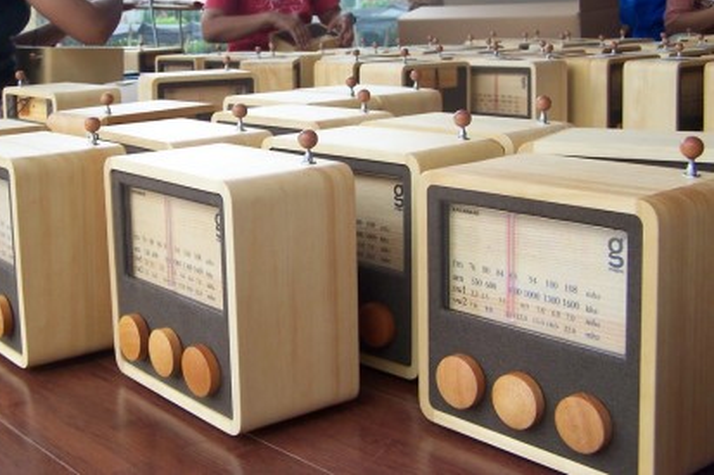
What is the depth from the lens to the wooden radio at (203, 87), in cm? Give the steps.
Opposite edges: (137, 89), (254, 89)
Real span across the line of sight ≈ 15.7 cm
Span in pixels = 254 - 137 = 117 px
Focal length ≈ 970 px
Depth = focal length · real span / span in pixels = 970 · 15.7 / 117 = 130.2 cm
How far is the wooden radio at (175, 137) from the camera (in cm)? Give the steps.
Opposite edges: (100, 139), (267, 130)
Real span across the line of sight ≈ 13.6 cm
Span in pixels = √((267 - 100)² + (139 - 130)²) = 167 px
Depth = focal length · real span / span in pixels = 970 · 13.6 / 167 = 79.0 cm
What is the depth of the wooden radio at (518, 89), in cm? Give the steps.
Opposite edges: (468, 88), (568, 90)
Real span across the line of sight ≈ 13.4 cm
Span in pixels = √((568 - 468)² + (90 - 88)²) = 100 px
Depth = focal length · real span / span in pixels = 970 · 13.4 / 100 = 130.0 cm
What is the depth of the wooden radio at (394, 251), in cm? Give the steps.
Opposite edges: (408, 128), (408, 379)
Real span across the line of sight ≈ 17.8 cm
Span in pixels = 379 - 128 = 251 px
Depth = focal length · real span / span in pixels = 970 · 17.8 / 251 = 68.8 cm
